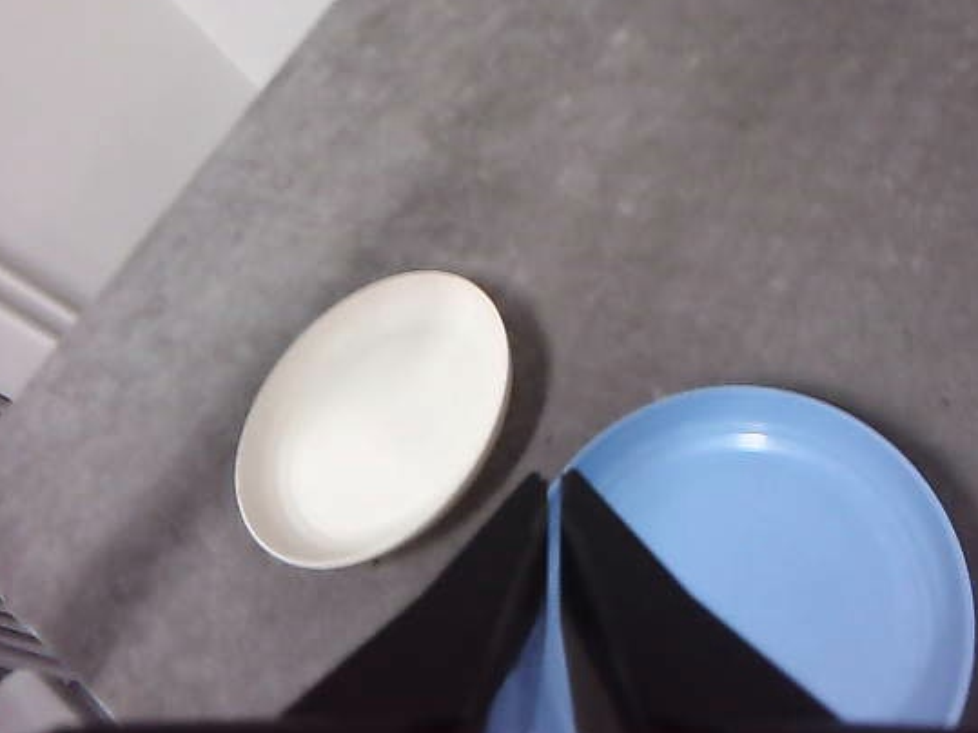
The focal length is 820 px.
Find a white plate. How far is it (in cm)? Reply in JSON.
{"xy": [372, 423], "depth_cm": 52.8}
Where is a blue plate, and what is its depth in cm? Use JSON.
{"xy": [786, 514], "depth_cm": 37.6}
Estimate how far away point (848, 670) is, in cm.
33.3
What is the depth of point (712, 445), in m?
0.406
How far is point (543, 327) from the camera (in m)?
0.512
